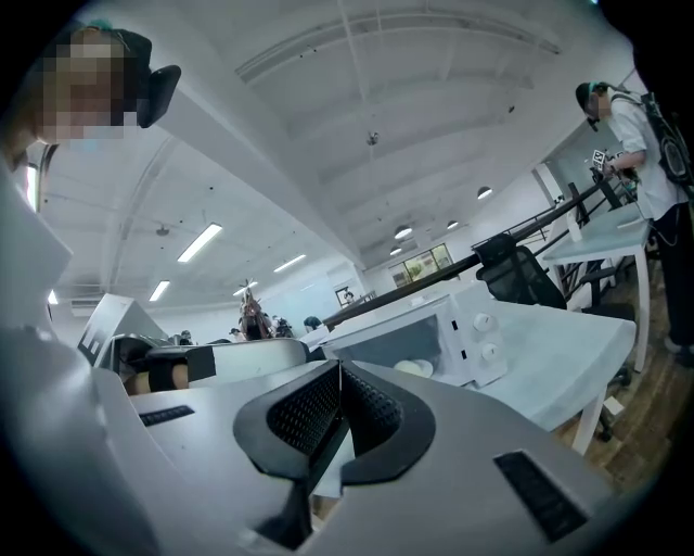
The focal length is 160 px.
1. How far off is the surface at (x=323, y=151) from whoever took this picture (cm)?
I'd say 237.3cm.
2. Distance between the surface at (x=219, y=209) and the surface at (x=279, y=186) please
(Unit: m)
That's roughly 2.343m.
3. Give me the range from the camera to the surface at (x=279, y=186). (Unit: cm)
Depth: 123.5cm.
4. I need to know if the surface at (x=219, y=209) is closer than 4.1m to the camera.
Yes
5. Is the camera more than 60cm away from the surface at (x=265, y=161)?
Yes
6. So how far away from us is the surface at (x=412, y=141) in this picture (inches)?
102.1in from the camera.
